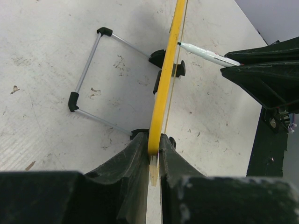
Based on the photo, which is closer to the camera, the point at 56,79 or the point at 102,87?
the point at 56,79

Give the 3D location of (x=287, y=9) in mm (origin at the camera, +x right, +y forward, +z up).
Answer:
(462, 647, 343)

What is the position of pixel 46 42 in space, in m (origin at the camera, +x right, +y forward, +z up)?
(-0.139, 0.282, 0.095)

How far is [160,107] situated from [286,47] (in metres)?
0.17

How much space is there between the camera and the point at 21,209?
3.2 cm

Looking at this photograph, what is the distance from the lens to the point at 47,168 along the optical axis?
0.24m

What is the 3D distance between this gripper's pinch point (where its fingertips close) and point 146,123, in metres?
0.18

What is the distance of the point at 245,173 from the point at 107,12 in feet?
1.40

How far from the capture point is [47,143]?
0.813ft

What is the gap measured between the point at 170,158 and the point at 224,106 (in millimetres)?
394

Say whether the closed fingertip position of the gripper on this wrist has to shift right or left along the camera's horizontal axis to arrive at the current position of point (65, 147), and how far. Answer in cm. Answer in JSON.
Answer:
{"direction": "left", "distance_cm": 10.7}

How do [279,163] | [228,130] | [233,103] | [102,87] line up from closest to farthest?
1. [102,87]
2. [228,130]
3. [233,103]
4. [279,163]

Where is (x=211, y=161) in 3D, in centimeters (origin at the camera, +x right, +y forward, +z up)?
(12.0, 38.4, -9.6)

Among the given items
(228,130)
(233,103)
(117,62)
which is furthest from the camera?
(233,103)

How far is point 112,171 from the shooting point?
0.257 feet

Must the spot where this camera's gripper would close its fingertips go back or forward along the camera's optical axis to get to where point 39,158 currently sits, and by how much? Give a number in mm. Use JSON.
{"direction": "forward", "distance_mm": 90}

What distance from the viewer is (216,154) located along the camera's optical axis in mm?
397

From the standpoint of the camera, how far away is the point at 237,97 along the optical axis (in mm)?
493

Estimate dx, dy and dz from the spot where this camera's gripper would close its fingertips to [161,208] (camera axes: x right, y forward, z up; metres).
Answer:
(0.000, -0.095, -0.007)

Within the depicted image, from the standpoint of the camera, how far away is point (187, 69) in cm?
42.1

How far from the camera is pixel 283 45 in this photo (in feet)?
0.67

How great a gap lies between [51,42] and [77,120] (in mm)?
114

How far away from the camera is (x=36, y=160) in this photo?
0.24m

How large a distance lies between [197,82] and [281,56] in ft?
0.73

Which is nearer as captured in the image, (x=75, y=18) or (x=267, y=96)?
(x=267, y=96)

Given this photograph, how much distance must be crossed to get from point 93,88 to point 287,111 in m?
0.26

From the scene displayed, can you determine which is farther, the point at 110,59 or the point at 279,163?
the point at 279,163
